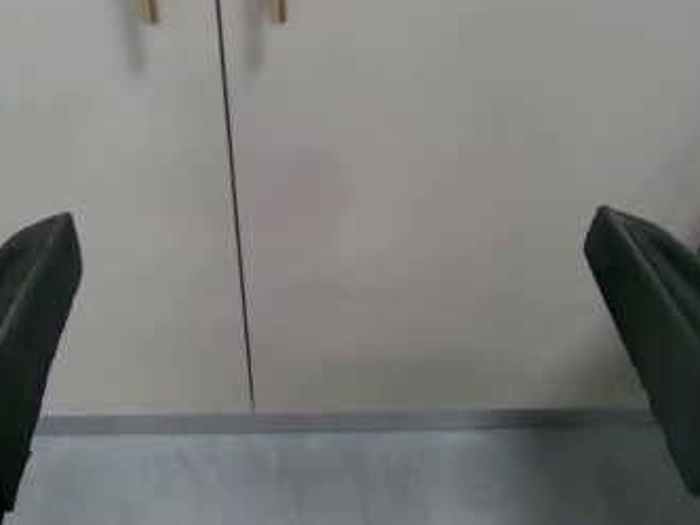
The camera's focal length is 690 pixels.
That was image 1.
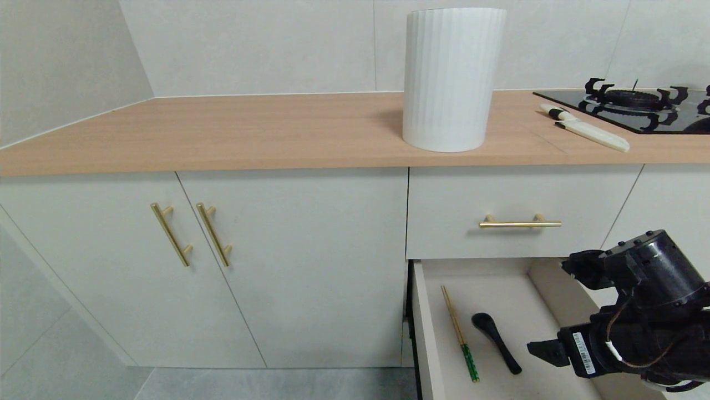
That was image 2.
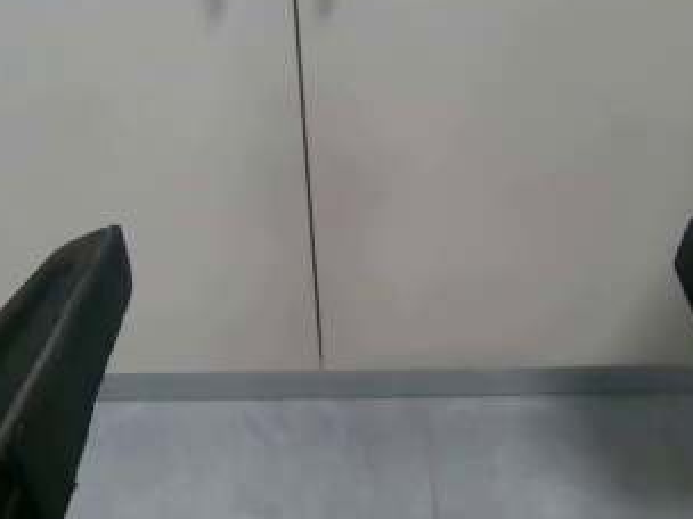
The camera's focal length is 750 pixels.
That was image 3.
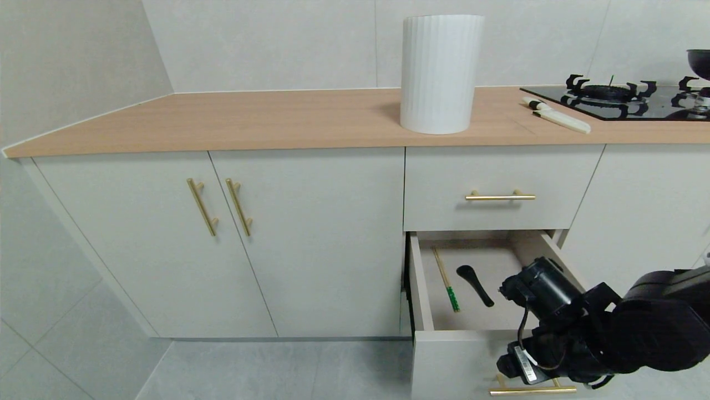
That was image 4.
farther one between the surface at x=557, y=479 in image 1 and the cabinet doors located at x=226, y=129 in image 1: The surface at x=557, y=479 in image 1
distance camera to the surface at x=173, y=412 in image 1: 77.0 cm
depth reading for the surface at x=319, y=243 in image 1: 60.9 cm
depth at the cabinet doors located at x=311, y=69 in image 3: 61.0 cm
